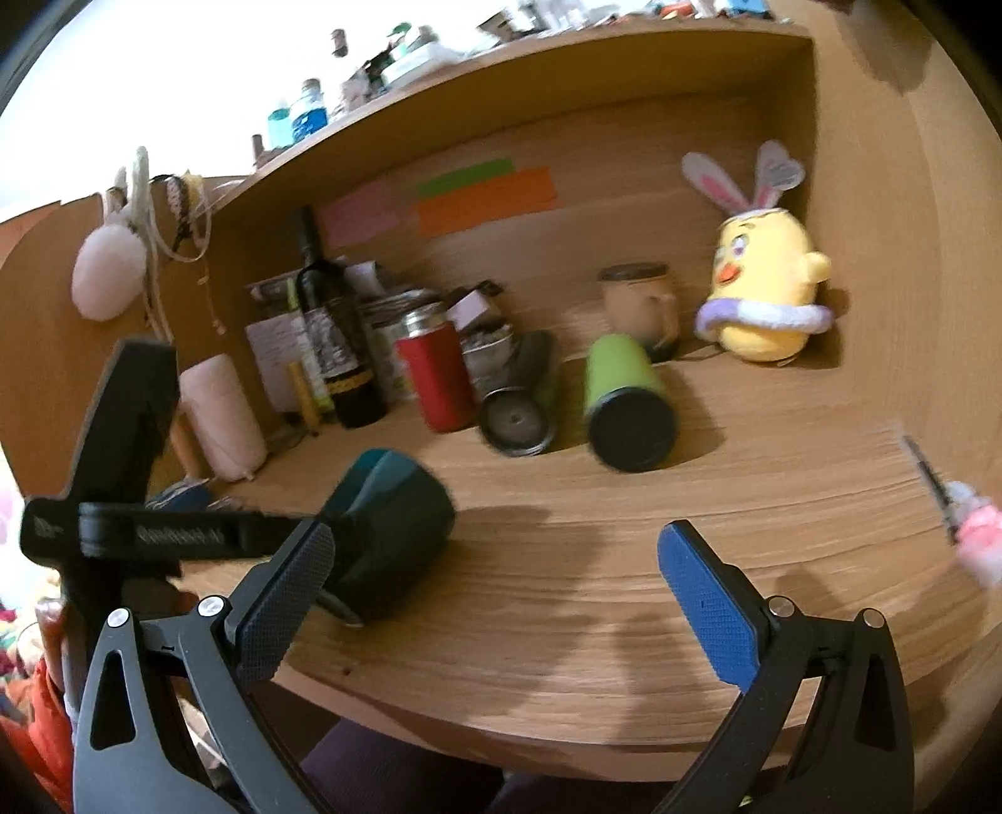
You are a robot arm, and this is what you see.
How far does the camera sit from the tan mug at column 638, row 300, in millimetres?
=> 408 millimetres
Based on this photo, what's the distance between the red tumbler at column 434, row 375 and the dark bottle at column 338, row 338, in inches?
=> 6.0 inches
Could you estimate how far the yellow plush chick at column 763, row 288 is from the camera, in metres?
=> 0.303 metres
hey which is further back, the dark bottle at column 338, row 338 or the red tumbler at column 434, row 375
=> The dark bottle
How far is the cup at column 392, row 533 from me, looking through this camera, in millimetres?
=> 187 millimetres
